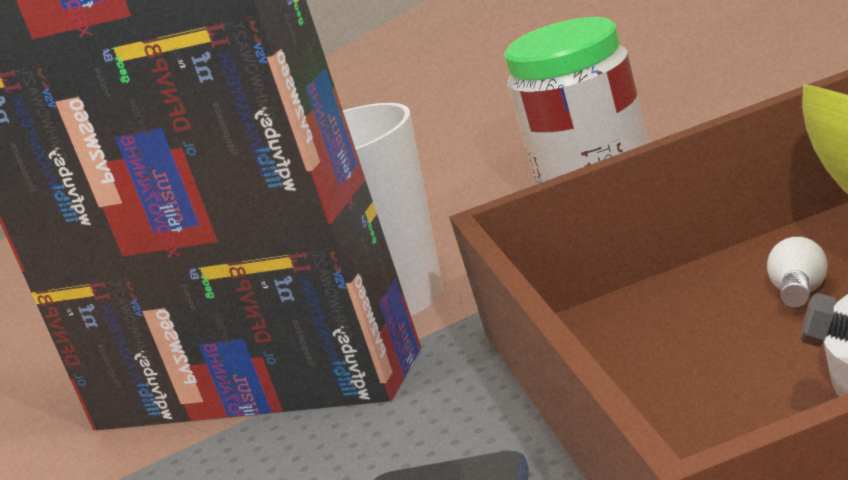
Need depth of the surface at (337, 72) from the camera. The distance from the camera to the surface at (337, 72) is 139 cm.
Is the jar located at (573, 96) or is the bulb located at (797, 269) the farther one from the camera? Between the jar located at (573, 96) and the bulb located at (797, 269), the object deeper in the scene is the jar.
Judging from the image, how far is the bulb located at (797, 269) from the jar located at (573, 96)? In the real scene, the bulb located at (797, 269) and the jar located at (573, 96) are separated by 20 cm, point to point.
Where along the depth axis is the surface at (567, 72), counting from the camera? Measured from the camera, the surface at (567, 72) is 82 cm away.
